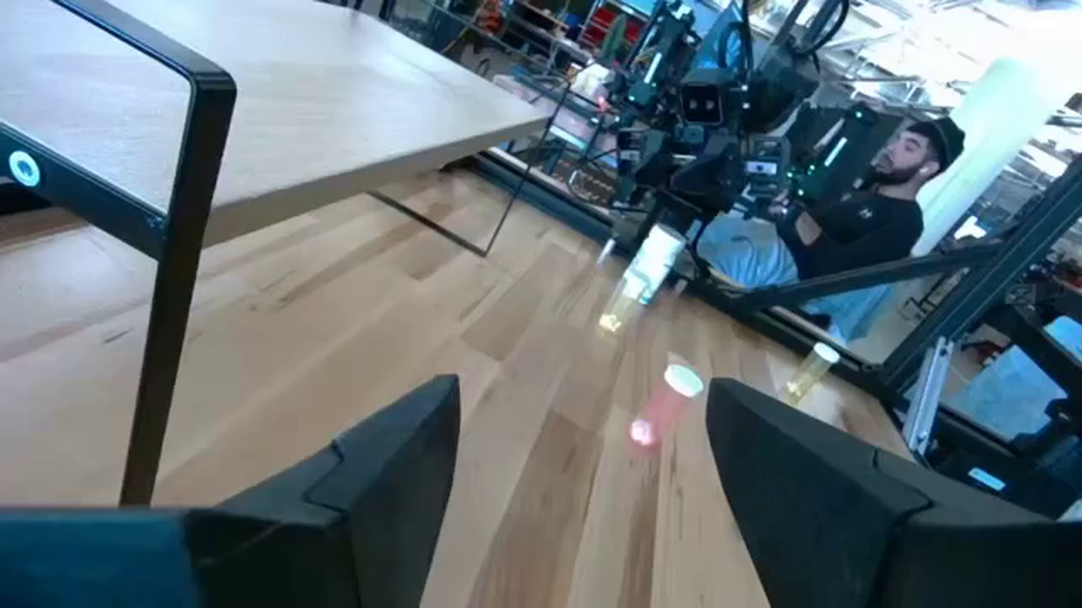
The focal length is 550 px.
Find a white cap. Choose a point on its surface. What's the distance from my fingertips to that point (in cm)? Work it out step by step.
Where the fingertips would meet: at (595, 404), depth ≈ 11.0 cm
White cap: at (682, 379), depth ≈ 37.4 cm
Forward = object depth − fingertip depth = 37.4 − 11.0 = 26.4 cm
Right of the fingertips ≈ 8.3 cm
Down from the fingertips ≈ 2.9 cm
Straight-line distance = √(forward² + right² + down²) = √(26.4² + 8.3² + 2.9²) = 27.8 cm
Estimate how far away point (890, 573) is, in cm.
6.1
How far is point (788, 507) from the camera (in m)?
0.079
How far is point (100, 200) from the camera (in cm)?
12.0
